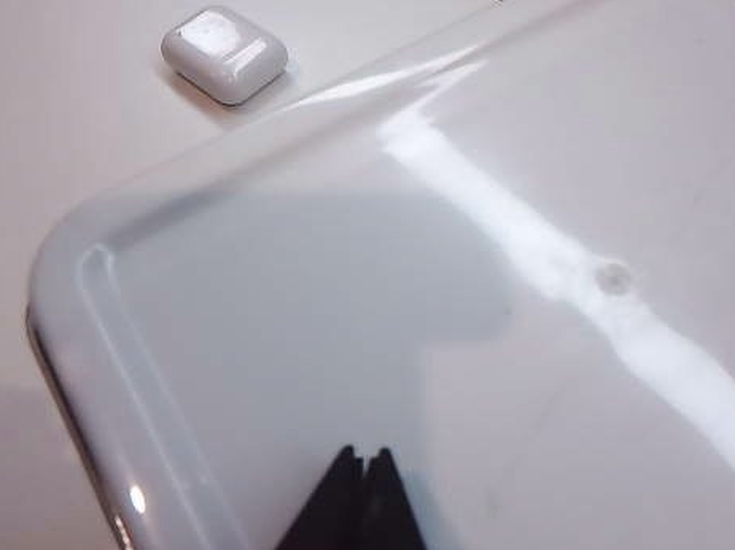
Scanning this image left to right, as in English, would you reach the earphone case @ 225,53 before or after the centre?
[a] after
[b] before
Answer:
b
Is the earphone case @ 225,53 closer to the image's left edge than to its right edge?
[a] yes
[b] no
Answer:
a
